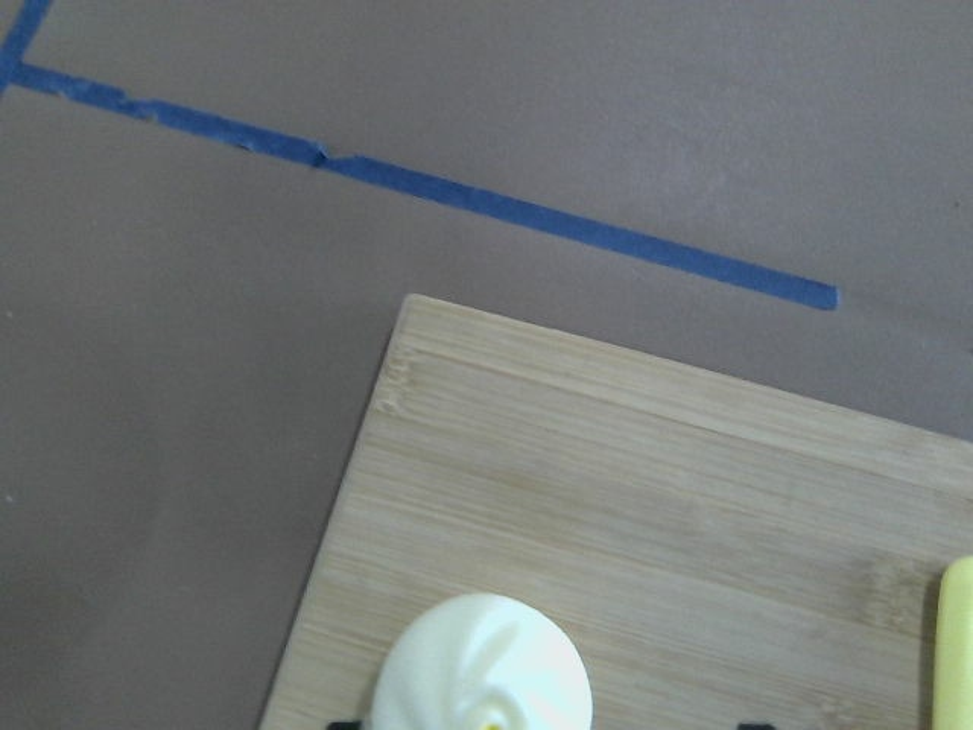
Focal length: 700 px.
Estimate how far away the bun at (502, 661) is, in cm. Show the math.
Actual span ≈ 5.3 cm
Opposite edges: (385, 661), (581, 661)
Span in pixels = 581 - 385 = 196 px
Distance = focal length * actual span / span in pixels = 700 * 5.3 / 196 = 18.9 cm
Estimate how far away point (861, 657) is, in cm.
20.8
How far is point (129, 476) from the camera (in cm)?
23.2
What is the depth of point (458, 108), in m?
0.27
